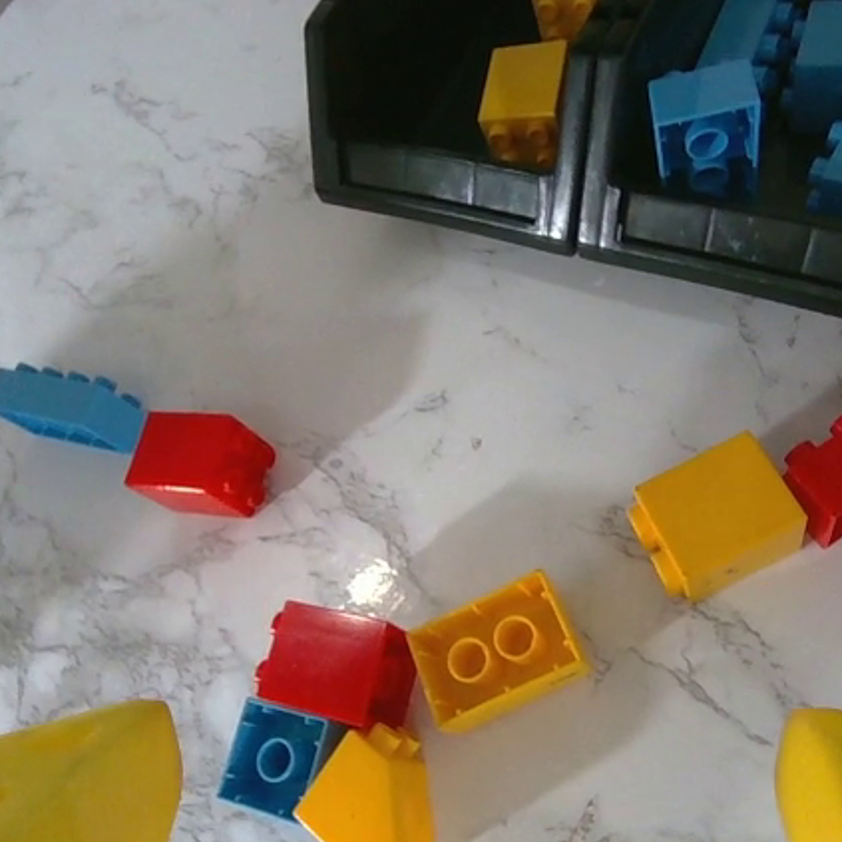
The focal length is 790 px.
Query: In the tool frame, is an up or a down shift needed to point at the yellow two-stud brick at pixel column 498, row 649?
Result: down
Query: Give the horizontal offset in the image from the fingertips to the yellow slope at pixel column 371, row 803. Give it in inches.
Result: 1.2 to the left
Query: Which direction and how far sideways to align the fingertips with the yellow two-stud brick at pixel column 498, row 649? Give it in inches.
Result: 0.2 to the right
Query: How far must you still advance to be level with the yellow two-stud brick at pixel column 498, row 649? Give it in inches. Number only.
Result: 4.7
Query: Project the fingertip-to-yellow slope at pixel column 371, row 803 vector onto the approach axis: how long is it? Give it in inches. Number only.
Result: 3.5
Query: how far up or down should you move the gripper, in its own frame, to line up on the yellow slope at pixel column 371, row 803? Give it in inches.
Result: 4.4 down
